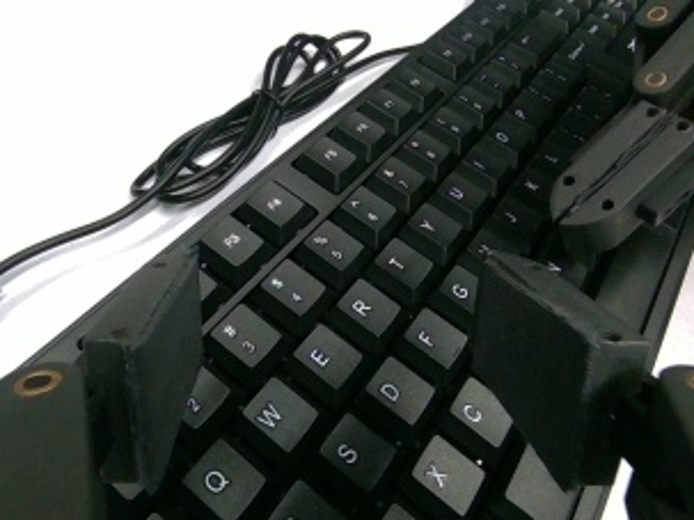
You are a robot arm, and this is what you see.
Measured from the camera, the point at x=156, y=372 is 7.3 cm away.
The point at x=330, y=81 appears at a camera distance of 21.1 cm.
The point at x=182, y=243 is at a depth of 13.7 cm.
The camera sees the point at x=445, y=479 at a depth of 11.5 cm.
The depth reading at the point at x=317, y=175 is 16.1 cm.
